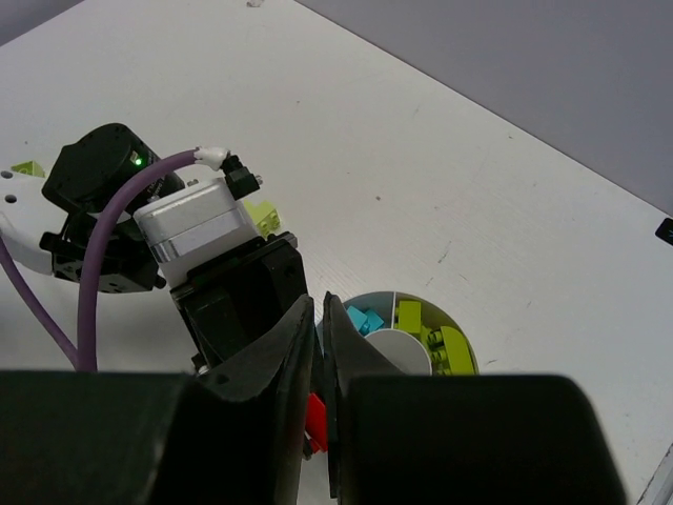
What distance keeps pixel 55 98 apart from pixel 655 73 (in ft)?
2.648

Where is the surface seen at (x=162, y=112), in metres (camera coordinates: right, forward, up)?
(-0.264, 0.619, 0.222)

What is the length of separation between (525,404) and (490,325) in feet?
1.445

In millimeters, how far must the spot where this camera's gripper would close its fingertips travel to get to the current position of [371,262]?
338

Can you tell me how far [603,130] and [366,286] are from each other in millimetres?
337

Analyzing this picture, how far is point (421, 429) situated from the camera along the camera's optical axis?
1.33 inches

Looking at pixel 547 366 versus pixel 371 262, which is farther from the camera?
pixel 371 262

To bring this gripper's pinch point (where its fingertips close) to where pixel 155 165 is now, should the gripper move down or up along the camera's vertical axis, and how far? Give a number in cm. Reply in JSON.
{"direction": "up", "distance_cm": 6.4}

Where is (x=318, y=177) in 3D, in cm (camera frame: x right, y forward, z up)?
(-2.5, 54.5, 10.8)

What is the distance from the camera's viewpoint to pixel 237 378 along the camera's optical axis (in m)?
0.077

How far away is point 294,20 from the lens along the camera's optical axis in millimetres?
699

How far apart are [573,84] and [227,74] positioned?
0.489 metres

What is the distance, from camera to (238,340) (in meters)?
0.233

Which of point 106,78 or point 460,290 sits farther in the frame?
point 106,78

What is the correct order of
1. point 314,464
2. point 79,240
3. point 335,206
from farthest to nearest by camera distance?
point 335,206, point 314,464, point 79,240

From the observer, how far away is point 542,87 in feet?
1.652

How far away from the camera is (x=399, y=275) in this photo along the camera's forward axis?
47.5cm

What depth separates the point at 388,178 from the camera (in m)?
0.537

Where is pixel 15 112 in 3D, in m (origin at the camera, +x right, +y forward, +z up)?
(-0.504, 0.639, 0.230)

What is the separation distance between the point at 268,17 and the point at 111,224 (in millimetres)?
635

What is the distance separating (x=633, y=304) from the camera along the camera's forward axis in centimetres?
44.4

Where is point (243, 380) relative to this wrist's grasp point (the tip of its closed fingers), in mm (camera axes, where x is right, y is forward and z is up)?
(-11, -74, -6)

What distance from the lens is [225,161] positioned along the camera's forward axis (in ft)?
0.683

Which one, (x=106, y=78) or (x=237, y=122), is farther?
(x=106, y=78)

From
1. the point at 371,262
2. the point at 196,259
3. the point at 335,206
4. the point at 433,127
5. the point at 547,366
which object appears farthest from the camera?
the point at 433,127

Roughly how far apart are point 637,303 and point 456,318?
198 mm

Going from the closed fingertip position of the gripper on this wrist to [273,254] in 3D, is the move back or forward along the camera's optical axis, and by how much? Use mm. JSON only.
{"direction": "forward", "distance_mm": 92}
